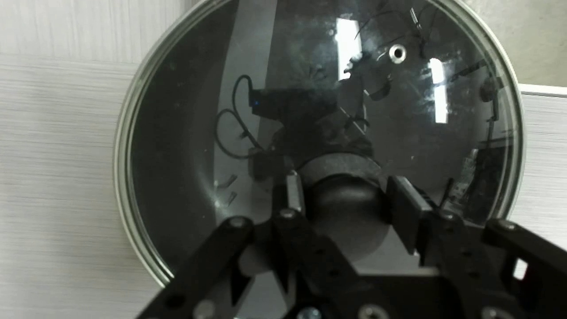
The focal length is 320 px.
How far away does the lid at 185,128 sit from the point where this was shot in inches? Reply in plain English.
From the lens, the lid at 185,128 is about 7.8 in away.

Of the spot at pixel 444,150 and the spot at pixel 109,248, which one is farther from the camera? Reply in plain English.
Of the spot at pixel 109,248 and the spot at pixel 444,150, the one with the larger depth is the spot at pixel 109,248.

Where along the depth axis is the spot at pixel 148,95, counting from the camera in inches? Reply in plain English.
The spot at pixel 148,95 appears at a camera distance of 7.4 in.

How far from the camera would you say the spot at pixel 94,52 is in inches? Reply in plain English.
Looking through the camera, the spot at pixel 94,52 is about 11.3 in away.

